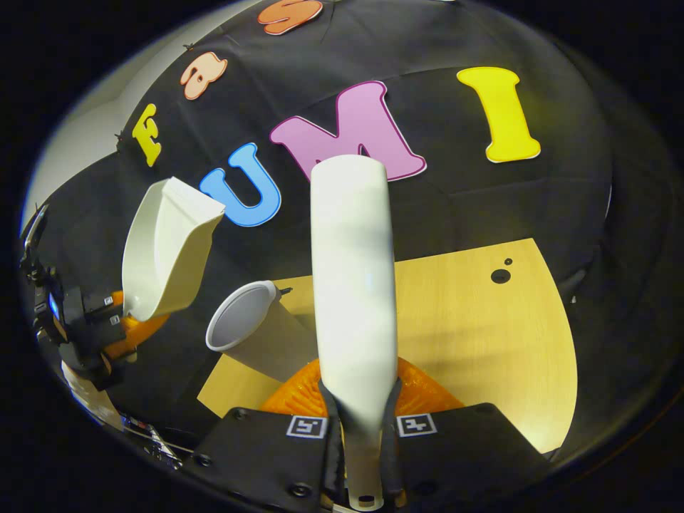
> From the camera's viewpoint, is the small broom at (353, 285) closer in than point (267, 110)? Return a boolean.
True
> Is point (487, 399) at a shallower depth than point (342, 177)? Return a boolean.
False
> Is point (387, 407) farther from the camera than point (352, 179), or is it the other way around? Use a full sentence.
Of point (387, 407) and point (352, 179), the more distant from the viewpoint is point (352, 179).
